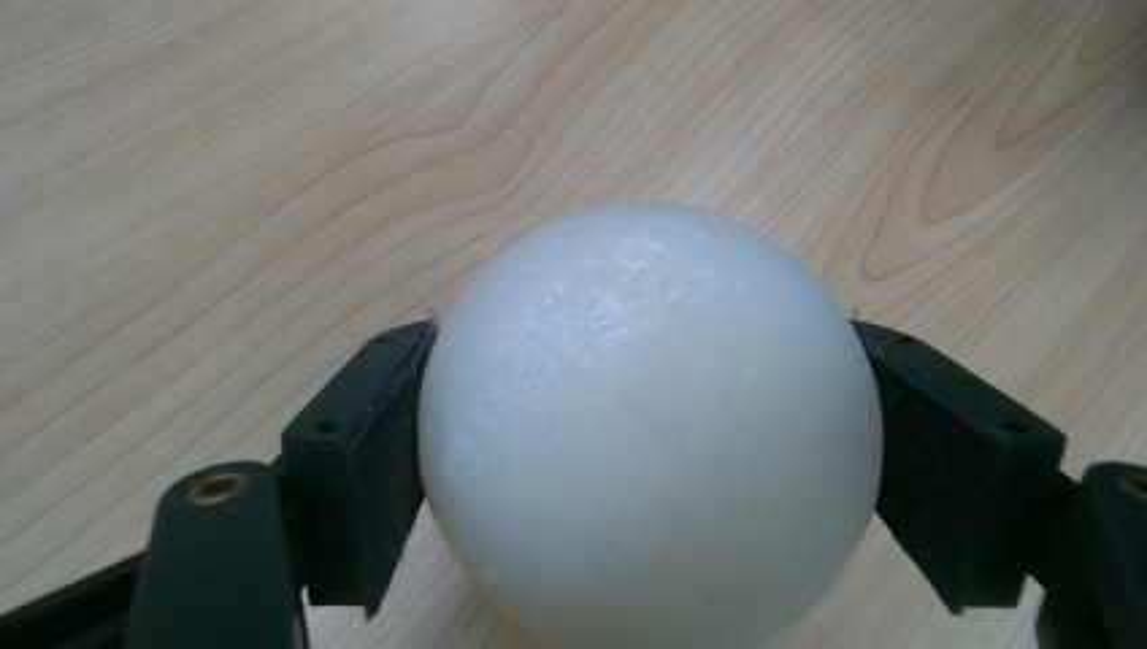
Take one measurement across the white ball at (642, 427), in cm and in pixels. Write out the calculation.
Actual size ≈ 6.3 cm
Endpoints: (420, 427), (880, 427)
Size in the image = 880 − 420 = 460 px
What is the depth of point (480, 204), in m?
0.169
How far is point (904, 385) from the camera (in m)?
0.080
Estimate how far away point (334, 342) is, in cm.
15.4
